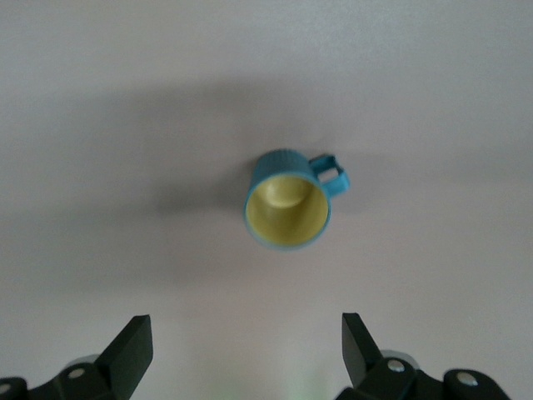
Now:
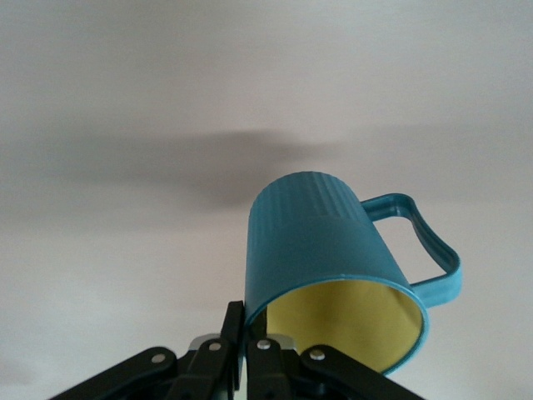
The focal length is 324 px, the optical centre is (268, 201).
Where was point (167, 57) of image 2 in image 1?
[89, 113]
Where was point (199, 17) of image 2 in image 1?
[107, 86]
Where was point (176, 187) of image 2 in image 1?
[107, 213]
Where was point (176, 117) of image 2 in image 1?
[100, 156]
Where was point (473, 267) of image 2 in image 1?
[380, 279]
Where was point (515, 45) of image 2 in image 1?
[340, 87]
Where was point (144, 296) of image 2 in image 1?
[93, 314]
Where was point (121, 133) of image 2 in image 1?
[62, 171]
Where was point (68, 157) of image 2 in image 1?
[25, 192]
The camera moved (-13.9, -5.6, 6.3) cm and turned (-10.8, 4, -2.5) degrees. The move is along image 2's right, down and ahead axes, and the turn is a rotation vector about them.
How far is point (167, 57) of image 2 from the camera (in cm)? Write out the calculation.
Match in image 1: (89, 113)
Lens distortion: small
Corrected for the turn = (89, 113) rotated by (10.8, -4, 2.5) degrees = (48, 28)
Disparity in x = 48 - 167 = -119 px
Pixels from centre = 48 - 268 = -220 px
Depth = (focal length · move right - pixels from centre · move ahead) / disparity = (324 · (-13.9) - (-220) · 6.3) / (-119) = (-4503.6 - (-1386)) / (-119) = -3117.6 / (-119) = 26.2 cm
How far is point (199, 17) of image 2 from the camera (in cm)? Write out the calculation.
Match in image 1: (107, 86)
Lens distortion: small
Corrected for the turn = (107, 86) rotated by (10.8, -4, 2.5) degrees = (68, -4)
Disparity in x = 68 - 199 = -131 px
Pixels from centre = 68 - 268 = -200 px
Depth = (focal length · move right - pixels from centre · move ahead) / disparity = (324 · (-13.9) - (-200) · 6.3) / (-131) = (-4503.6 - (-1260)) / (-131) = -3243.6 / (-131) = 24.8 cm
